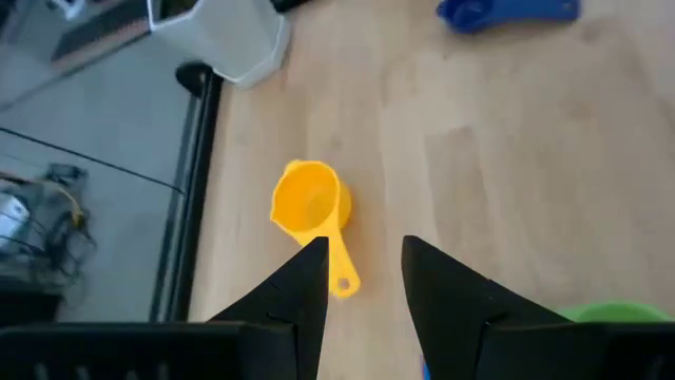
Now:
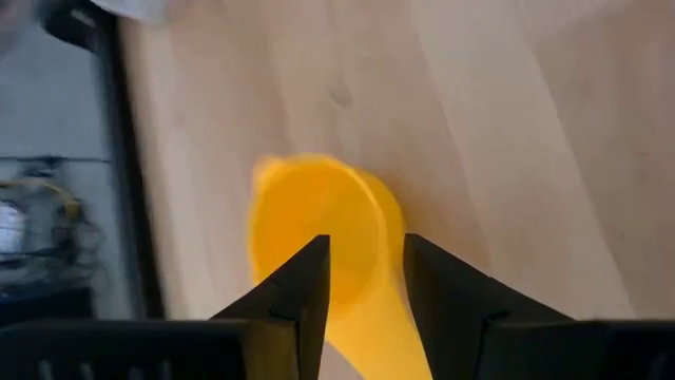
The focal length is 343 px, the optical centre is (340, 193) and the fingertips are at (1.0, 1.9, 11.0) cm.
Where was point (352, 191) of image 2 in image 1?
[330, 186]
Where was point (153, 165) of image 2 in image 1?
[218, 169]
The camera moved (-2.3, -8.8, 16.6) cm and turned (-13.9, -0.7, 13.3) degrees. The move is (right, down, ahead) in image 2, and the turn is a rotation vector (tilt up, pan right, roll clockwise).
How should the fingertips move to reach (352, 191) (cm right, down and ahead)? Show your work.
In image 1: (330, 186)
Lens distortion: small
Corrected for the turn = (330, 186) rotated by (13.9, 0.7, -13.3) degrees = (323, 104)
Parallax in y = 104 - 191 = -87 px
Pixels from centre = 104 - 193 = -89 px
Depth = (focal length * move down - pixels from centre * move ahead) / parallax = (343 * (-8.8) - (-89) * 16.6) / (-87) = (-3018.4 - (-1477.4)) / (-87) = -1541 / (-87) = 17.7 cm
Right of the camera = (x - centre x) * depth / focal length = (352 - 340) * 17.7 / 343 = 0.6 cm
Down from the camera = (y - centre y) * depth / focal length = (191 - 193) * 17.7 / 343 = -0.1 cm
From the fingertips = (right, down, depth) - fingertips = (0.6, -0.1, 17.7) - (1.0, 1.9, 11.0) = (-0.4, -2.0, 6.7) cm
Would closing now pinch that exact spot? no
